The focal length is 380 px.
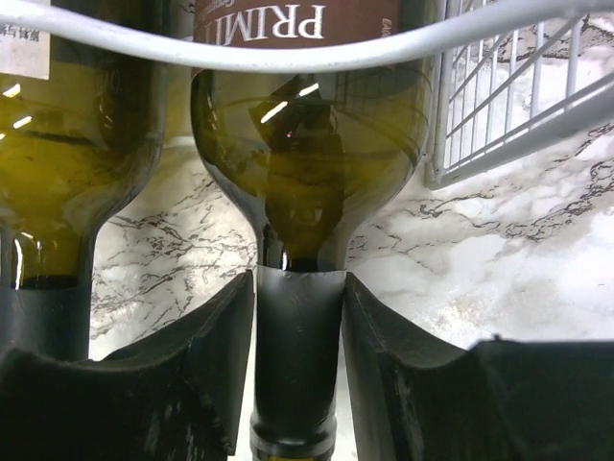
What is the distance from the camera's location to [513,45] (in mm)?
143

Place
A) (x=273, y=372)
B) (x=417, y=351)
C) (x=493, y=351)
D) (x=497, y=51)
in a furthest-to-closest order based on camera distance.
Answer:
1. (x=497, y=51)
2. (x=273, y=372)
3. (x=417, y=351)
4. (x=493, y=351)

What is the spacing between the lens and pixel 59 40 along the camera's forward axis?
100 mm

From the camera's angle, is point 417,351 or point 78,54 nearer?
point 417,351

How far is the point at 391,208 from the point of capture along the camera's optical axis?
0.163 m

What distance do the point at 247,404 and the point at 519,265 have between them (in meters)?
0.135

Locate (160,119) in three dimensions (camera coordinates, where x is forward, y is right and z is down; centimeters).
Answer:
(13.5, -5.4, -4.1)

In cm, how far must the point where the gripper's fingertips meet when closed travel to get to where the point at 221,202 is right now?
5.3

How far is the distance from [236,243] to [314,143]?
85 millimetres

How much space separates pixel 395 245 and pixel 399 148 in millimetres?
66

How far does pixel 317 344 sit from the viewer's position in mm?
114

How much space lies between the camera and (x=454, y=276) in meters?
0.160

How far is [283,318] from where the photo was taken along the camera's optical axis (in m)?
0.113

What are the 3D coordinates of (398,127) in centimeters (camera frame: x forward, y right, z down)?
(10.1, 2.4, -2.9)

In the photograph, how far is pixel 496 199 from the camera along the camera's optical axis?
158 mm

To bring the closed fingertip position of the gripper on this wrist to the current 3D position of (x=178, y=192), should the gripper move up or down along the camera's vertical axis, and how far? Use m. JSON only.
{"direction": "up", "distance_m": 0.038}

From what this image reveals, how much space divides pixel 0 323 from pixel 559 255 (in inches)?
8.24

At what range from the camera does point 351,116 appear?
0.316ft

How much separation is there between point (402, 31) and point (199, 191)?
11.3 centimetres

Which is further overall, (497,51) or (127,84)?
(497,51)

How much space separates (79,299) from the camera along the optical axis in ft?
0.424

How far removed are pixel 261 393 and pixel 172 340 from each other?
4.6 centimetres

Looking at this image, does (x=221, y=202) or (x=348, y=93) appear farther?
(x=221, y=202)

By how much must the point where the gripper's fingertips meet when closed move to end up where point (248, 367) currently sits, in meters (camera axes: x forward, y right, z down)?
(0.019, -0.022, 0.041)

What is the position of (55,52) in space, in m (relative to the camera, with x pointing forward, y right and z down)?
(0.100, -0.068, -0.048)

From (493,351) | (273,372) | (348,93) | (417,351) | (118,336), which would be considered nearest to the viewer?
(493,351)

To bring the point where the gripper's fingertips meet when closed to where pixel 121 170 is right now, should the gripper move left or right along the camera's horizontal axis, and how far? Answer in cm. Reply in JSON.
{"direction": "left", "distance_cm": 5.6}
